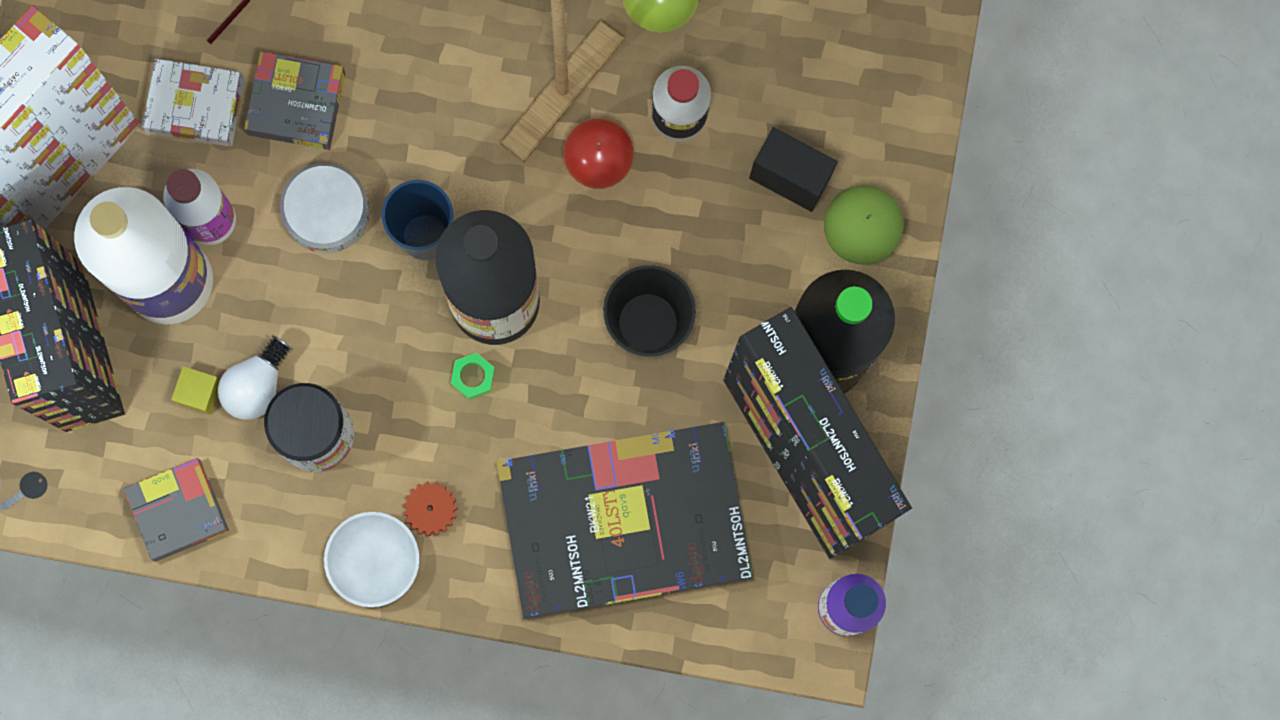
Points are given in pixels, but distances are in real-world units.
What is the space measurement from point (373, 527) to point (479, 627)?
0.141 meters

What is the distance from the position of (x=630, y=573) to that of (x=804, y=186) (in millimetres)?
407

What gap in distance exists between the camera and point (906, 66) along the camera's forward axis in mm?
2508

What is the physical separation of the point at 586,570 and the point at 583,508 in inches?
2.34

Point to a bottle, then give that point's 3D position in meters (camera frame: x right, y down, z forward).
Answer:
(680, 103), at (0.039, -0.244, 2.390)

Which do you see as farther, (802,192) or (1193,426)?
(1193,426)

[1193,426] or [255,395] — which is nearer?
[255,395]

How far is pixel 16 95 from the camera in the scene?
2.178m

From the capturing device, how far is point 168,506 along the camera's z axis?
240.7 cm

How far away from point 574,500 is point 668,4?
490 millimetres

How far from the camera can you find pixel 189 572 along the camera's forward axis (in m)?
2.426

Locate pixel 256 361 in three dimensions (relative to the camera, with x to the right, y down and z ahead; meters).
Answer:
(-0.368, 0.001, 2.413)

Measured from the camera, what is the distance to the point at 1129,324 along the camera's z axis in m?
3.257

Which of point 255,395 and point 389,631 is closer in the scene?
point 255,395

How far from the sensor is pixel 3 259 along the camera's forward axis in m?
2.231

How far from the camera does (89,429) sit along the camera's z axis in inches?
96.19

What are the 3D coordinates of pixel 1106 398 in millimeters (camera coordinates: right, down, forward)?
(602, 50, 3243)

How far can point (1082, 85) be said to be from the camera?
330.1cm
